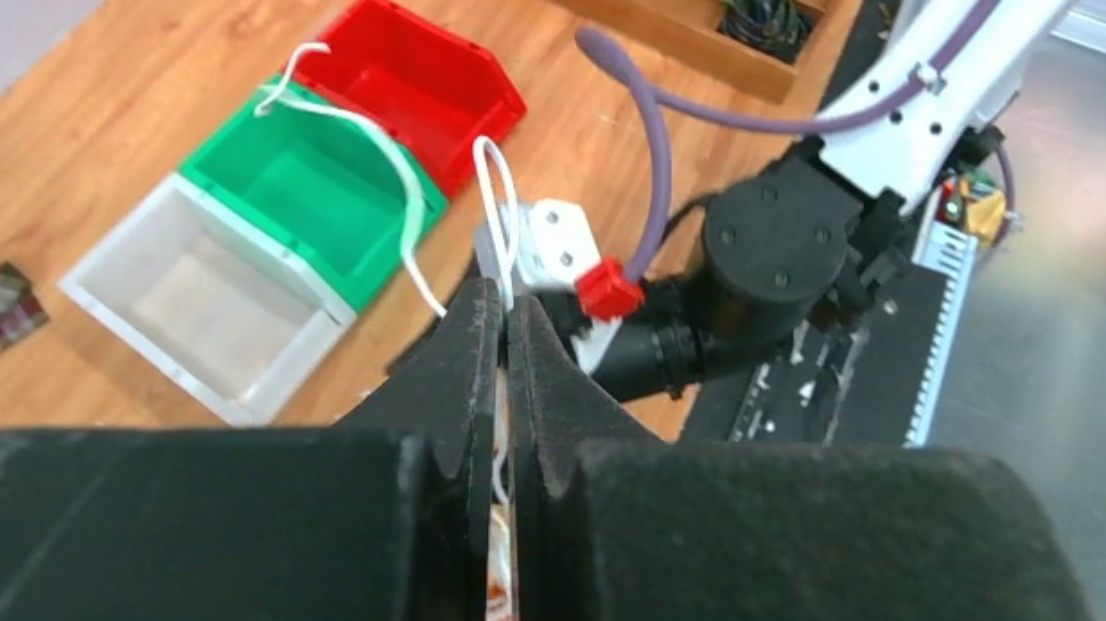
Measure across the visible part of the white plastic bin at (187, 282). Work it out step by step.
Physical size ~ 18.5 cm
Opposite edges: (118, 224), (307, 376)
Apparent size = sqrt((307 - 118)**2 + (376 - 224)**2) = 243 px
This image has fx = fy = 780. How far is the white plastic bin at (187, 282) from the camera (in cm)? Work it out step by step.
Depth = focal length * physical size / apparent size = 780 * 18.5 / 243 = 59.4 cm
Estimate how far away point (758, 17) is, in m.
0.742
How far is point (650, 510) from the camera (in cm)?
3.3
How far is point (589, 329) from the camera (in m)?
0.320
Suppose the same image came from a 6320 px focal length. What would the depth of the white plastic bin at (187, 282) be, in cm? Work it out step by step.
Depth = focal length * physical size / apparent size = 6320 * 18.5 / 243 = 481.2 cm
